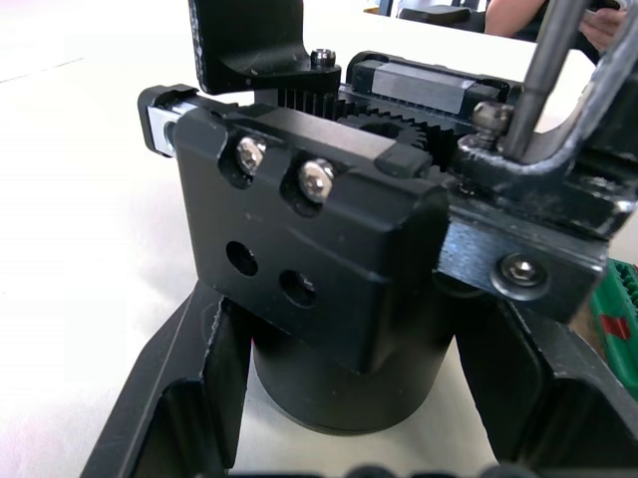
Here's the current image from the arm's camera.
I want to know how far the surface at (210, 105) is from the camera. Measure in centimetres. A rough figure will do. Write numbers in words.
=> seven centimetres
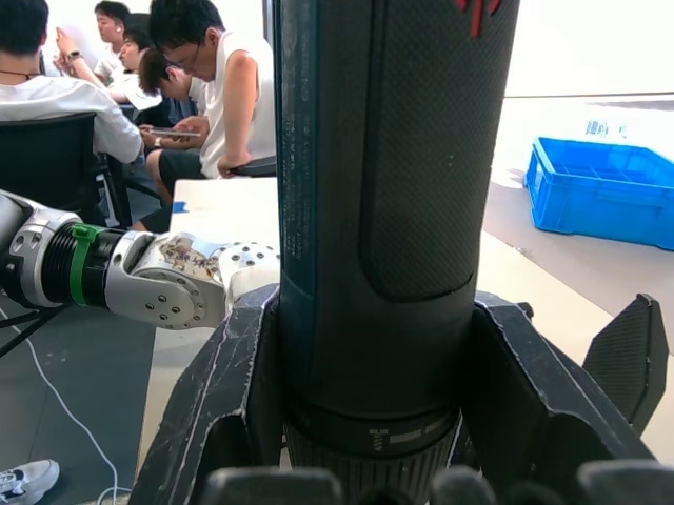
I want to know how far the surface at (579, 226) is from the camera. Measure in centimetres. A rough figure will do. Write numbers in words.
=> fifty-three centimetres
